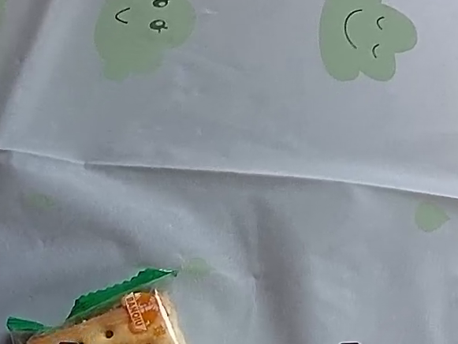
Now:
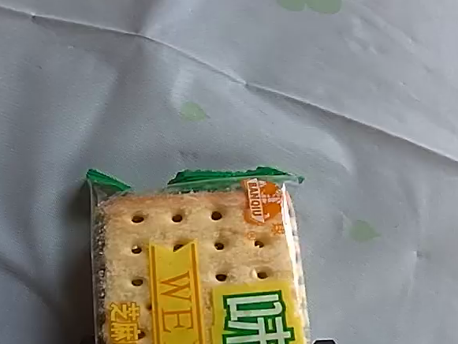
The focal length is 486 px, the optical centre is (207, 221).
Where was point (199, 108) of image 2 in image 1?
[47, 198]
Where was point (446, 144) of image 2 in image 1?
[275, 162]
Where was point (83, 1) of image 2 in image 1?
out of view
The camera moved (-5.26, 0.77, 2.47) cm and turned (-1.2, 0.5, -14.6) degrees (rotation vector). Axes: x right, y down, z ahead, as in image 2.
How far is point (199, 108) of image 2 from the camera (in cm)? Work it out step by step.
Same point in image 1: (47, 198)
Lens distortion: too large to triangulate
Depth by eye ≈ 14.5 cm
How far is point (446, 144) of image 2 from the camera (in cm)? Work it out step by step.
Same point in image 1: (275, 162)
Lens distortion: too large to triangulate
Depth by eye ≈ 14.8 cm
